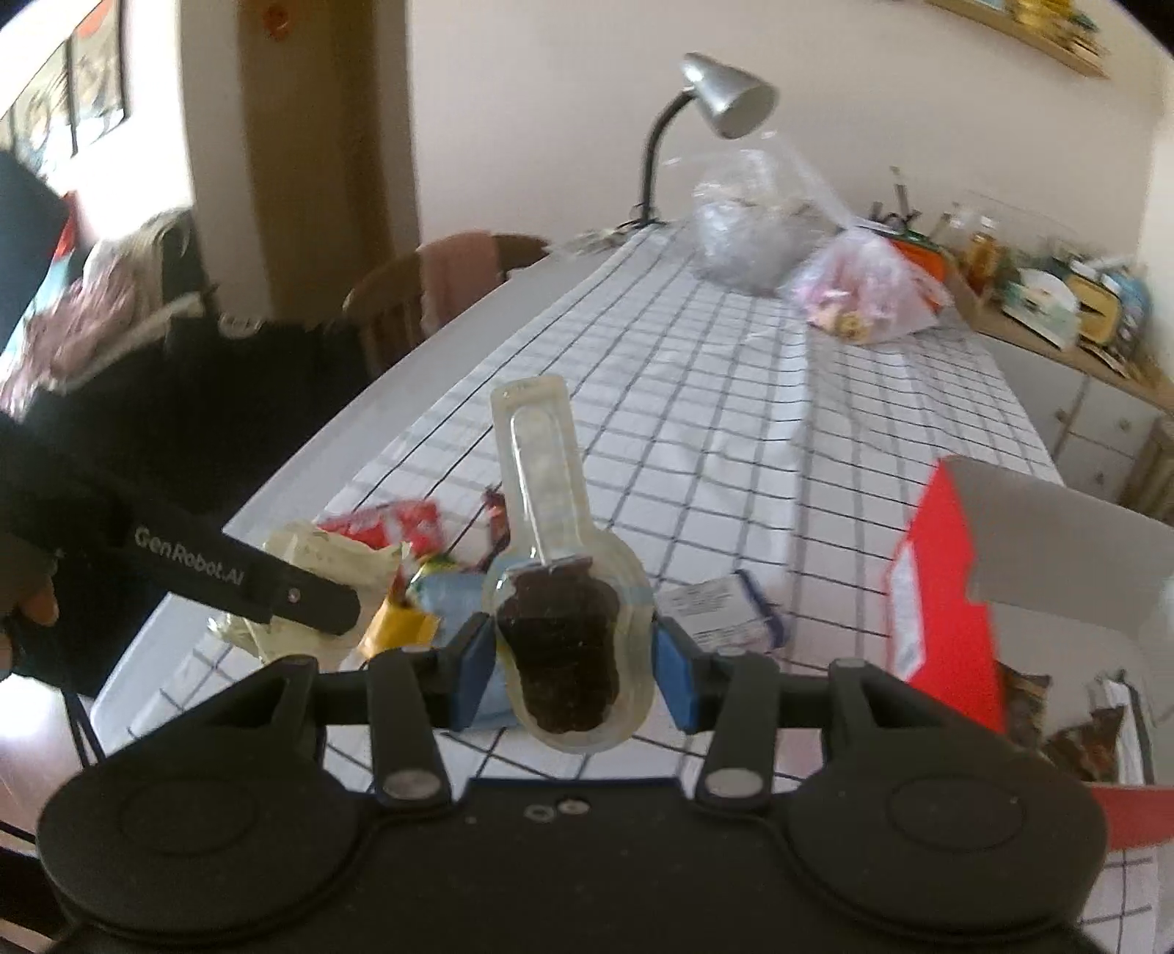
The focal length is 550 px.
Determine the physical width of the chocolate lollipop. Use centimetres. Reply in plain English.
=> Maybe 2.7cm.
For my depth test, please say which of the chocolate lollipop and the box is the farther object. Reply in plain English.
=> The box, by depth.
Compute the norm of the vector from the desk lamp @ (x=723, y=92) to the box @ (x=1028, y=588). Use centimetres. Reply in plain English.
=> roughly 82.6cm
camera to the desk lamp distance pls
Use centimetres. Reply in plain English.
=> 68.3cm.
